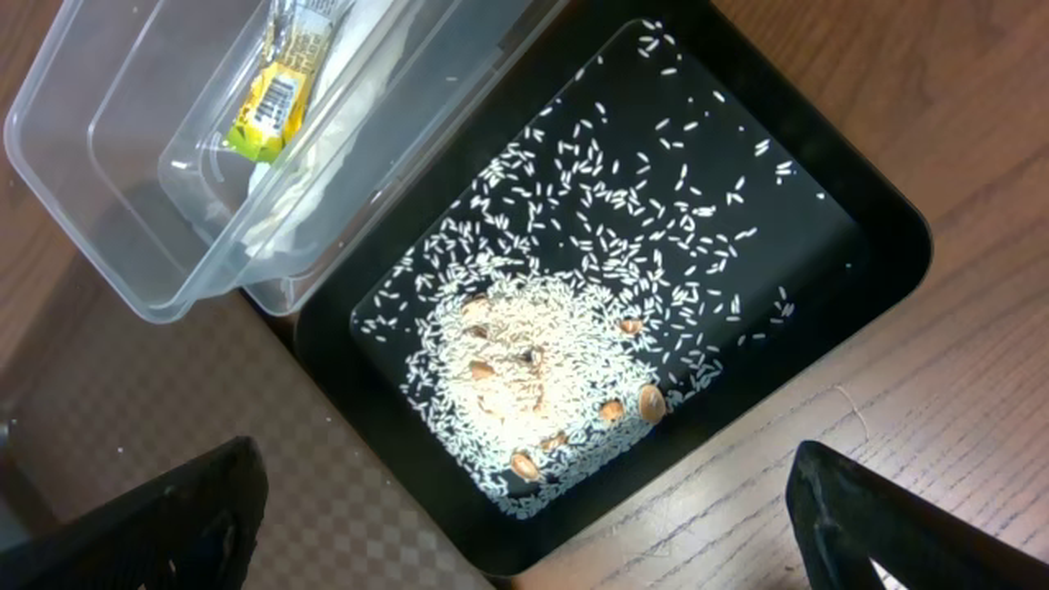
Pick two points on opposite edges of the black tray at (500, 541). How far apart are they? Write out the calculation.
True span ≈ 29.3 cm
Edges: (382, 458), (798, 97)
Span in the image = √((798 − 382)² + (458 − 97)²) = 551 px
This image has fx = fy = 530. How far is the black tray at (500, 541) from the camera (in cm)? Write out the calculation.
Distance = focal length × true span / span in the image = 530 × 29.3 / 551 = 28.2 cm
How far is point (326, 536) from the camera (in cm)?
35.5
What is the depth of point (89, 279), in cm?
38.6
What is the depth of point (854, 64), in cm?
23.8
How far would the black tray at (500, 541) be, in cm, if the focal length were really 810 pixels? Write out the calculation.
Distance = focal length × true span / span in the image = 810 × 29.3 / 551 = 43.1 cm
